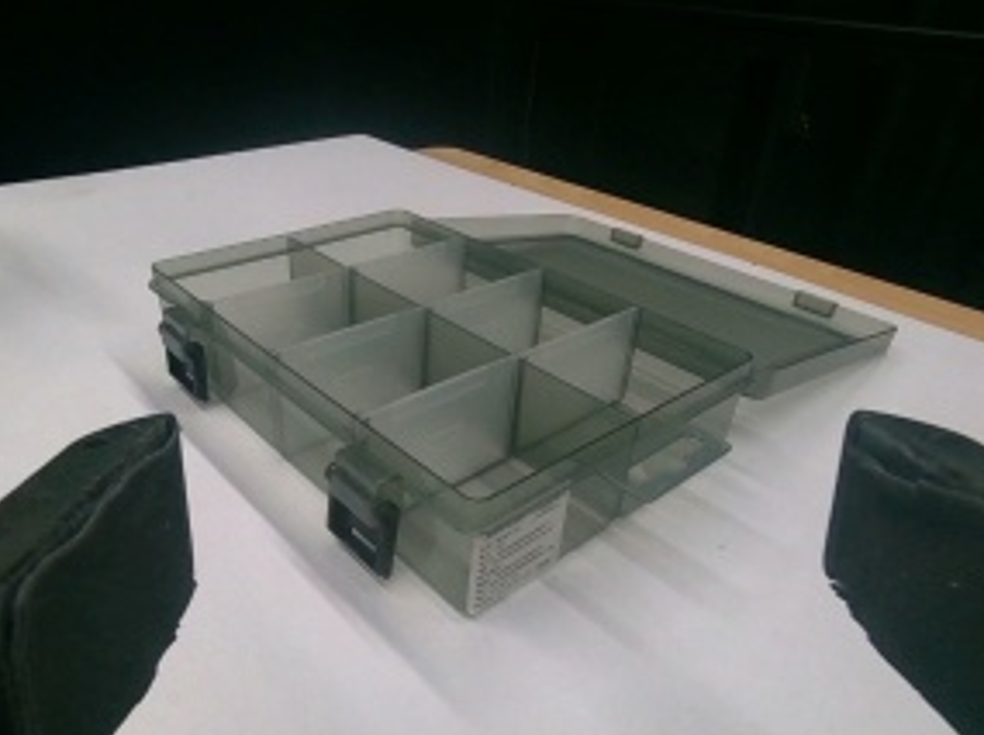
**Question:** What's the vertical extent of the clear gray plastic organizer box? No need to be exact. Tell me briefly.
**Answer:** It stands 4 centimetres high.

